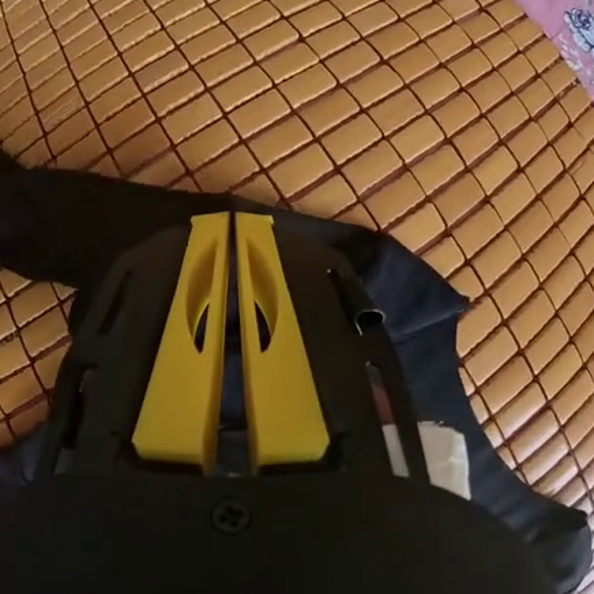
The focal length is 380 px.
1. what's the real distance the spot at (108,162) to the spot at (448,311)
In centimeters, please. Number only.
26.1
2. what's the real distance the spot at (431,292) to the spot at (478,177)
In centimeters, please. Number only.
9.5
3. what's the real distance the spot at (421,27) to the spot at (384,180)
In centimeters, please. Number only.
14.5
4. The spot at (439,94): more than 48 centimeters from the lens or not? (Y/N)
N
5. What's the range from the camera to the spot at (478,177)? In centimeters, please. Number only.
26.1
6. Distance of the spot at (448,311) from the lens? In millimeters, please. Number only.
251
